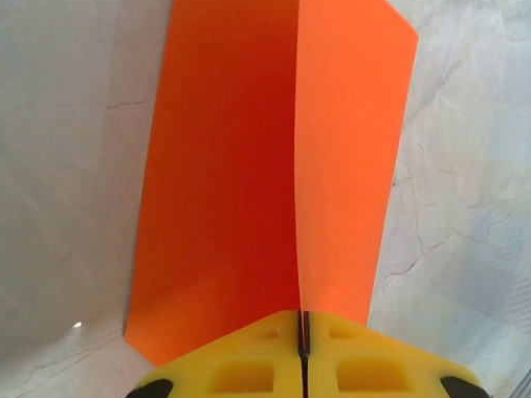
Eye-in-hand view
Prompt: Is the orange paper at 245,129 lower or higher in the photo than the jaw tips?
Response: higher

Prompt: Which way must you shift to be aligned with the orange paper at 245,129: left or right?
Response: left

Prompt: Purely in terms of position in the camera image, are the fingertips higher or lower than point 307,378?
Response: higher

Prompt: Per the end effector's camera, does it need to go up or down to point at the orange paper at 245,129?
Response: up

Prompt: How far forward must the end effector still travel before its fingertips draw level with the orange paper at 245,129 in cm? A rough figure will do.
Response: roughly 3 centimetres

